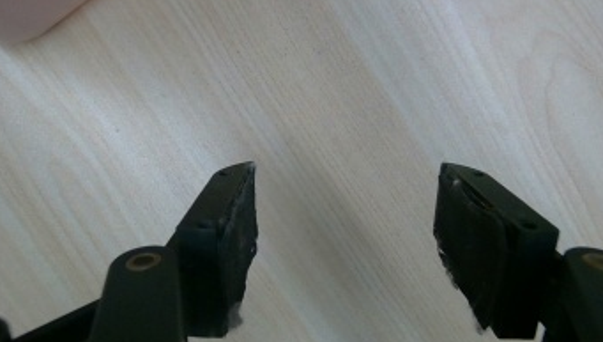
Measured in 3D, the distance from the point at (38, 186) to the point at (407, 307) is 16 centimeters.
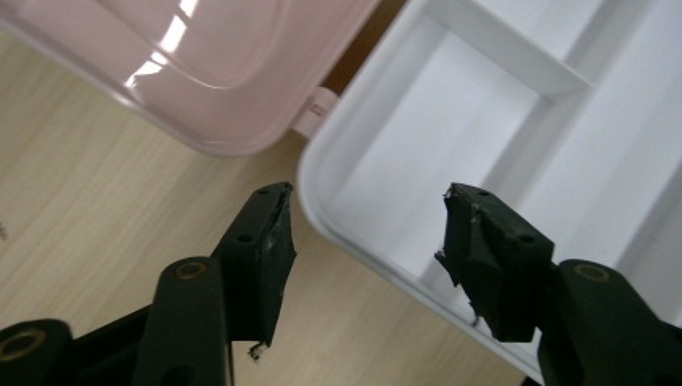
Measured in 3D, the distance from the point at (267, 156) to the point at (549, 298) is 22 centimeters.
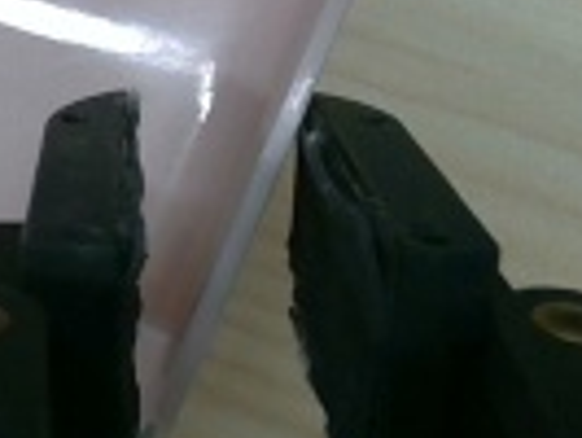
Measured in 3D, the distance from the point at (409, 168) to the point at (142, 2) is 10 centimeters.
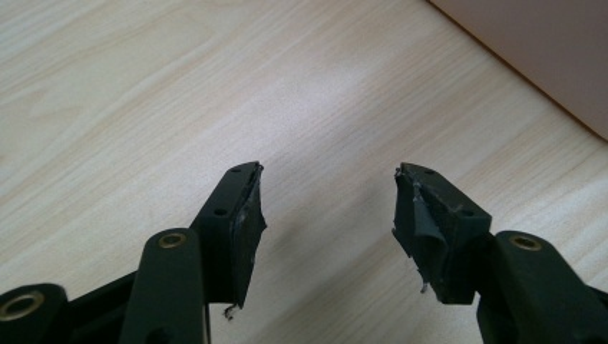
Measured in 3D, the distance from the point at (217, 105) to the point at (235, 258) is 10 centimeters.
